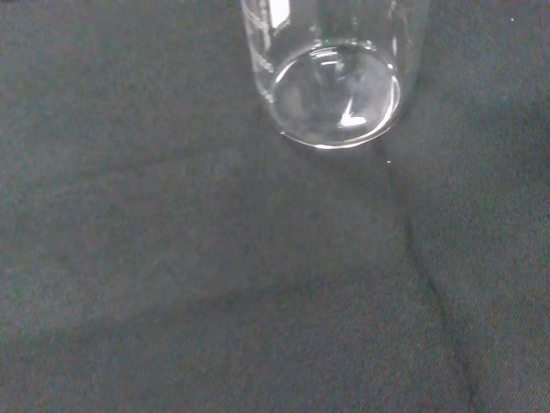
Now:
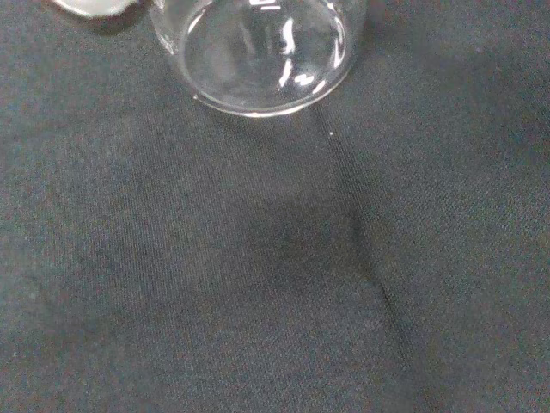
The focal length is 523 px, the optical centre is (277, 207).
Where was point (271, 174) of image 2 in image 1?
[341, 192]
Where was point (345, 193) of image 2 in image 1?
[400, 208]
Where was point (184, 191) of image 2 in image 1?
[275, 205]
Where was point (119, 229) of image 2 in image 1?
[227, 232]
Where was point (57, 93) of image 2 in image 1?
[175, 130]
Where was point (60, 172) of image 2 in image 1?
[182, 189]
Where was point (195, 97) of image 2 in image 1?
[282, 133]
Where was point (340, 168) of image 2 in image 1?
[396, 188]
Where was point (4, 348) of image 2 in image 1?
[148, 317]
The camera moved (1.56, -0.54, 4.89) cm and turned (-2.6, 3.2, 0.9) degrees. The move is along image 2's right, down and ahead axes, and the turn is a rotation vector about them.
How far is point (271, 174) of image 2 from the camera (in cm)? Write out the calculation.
In image 1: (341, 192)
Lens distortion: small
Corrected for the turn = (341, 192) rotated by (2.6, -3.2, -0.9) degrees = (311, 168)
Disparity in x = 311 - 271 = 40 px
Pixels from centre = 311 - 277 = 34 px
Depth = (focal length · move right - pixels from centre · move ahead) / disparity = (523 · 1.56 - 34 · 4.89) / 40 = (815.88 - 166.26) / 40 = 649.62 / 40 = 16.2 cm
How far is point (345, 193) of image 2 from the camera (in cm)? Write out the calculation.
In image 1: (400, 208)
Lens distortion: small
Corrected for the turn = (400, 208) rotated by (2.6, -3.2, -0.9) degrees = (369, 183)
Disparity in x = 369 - 345 = 24 px
Pixels from centre = 369 - 277 = 92 px
Depth = (focal length · move right - pixels from centre · move ahead) / disparity = (523 · 1.56 - 92 · 4.89) / 24 = (815.88 - 449.88) / 24 = 366 / 24 = 15.2 cm
